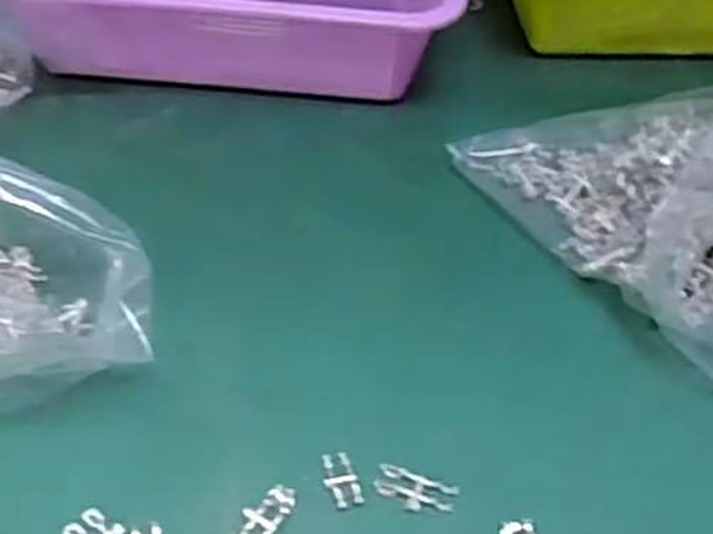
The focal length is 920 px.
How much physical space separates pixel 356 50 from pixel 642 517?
33.0 cm

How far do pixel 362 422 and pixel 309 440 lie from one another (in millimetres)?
27

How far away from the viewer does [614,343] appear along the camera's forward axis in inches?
18.75

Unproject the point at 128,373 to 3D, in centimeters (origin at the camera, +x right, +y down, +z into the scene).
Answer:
(-10.8, 5.1, 43.4)

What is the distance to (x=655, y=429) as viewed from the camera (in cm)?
44.2

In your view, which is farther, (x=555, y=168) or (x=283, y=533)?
(x=555, y=168)

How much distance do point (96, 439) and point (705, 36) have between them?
495mm

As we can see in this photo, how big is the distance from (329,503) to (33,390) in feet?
0.47

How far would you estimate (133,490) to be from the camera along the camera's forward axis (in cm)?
39.7

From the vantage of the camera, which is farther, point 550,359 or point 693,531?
point 550,359

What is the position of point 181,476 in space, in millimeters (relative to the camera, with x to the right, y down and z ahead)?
(-78, 93, 404)

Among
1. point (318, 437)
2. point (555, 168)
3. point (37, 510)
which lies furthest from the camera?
point (555, 168)

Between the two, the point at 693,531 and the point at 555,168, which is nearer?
the point at 693,531

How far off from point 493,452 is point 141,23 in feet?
1.12

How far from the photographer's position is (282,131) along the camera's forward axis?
0.60 meters

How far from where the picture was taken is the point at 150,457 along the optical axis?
407mm

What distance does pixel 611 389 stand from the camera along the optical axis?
45.5cm

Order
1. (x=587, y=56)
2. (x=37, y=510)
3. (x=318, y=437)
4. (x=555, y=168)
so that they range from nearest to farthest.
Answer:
(x=37, y=510) → (x=318, y=437) → (x=555, y=168) → (x=587, y=56)

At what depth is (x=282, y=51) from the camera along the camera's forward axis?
0.59m

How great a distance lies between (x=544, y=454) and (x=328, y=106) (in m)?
0.30

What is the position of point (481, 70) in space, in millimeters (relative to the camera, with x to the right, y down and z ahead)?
(87, -137, 655)

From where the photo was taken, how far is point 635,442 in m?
0.44

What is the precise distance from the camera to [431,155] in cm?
58.3
